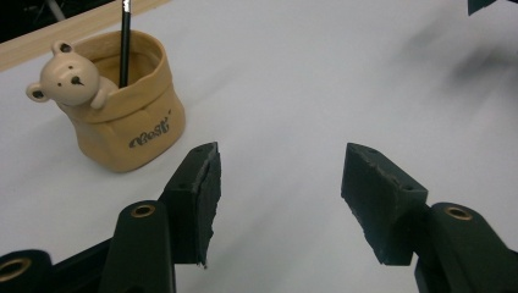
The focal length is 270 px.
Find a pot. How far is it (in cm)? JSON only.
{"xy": [122, 110], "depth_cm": 17.1}
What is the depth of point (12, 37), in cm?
131.0
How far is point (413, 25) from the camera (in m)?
0.363
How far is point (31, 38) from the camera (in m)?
0.348
